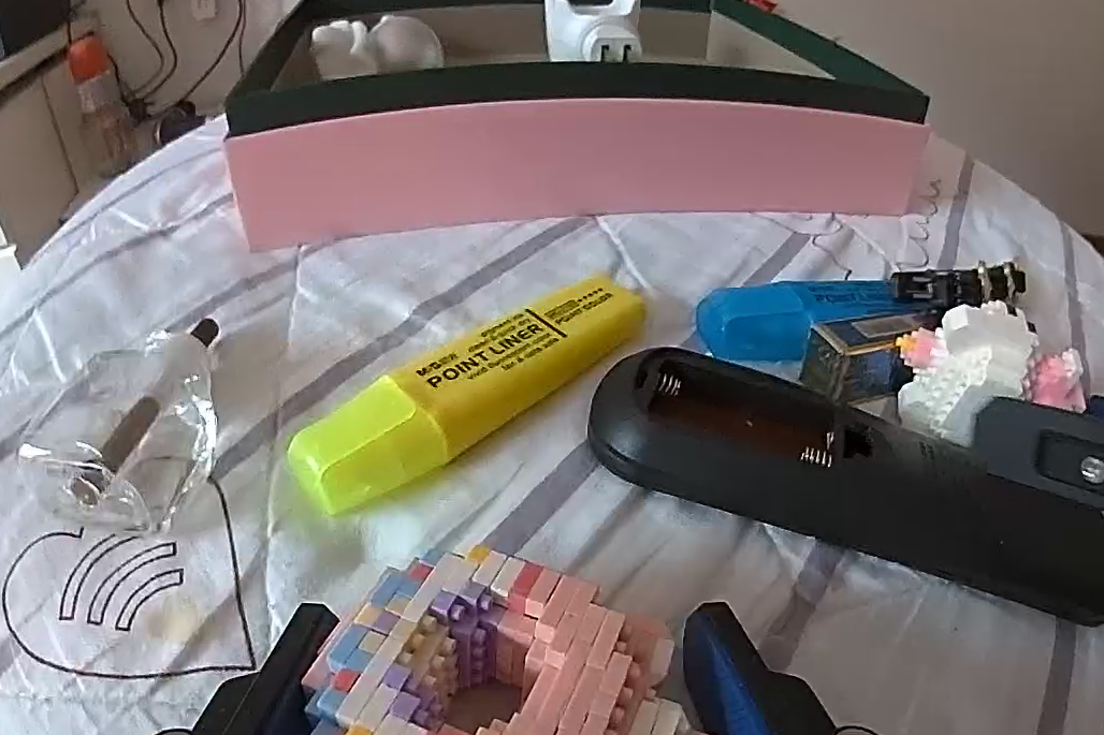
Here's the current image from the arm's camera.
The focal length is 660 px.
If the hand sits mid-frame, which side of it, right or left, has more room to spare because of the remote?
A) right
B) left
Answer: B)
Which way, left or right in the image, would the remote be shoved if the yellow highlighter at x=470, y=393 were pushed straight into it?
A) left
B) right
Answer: B)
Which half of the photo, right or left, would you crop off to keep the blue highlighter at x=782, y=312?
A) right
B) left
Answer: B)
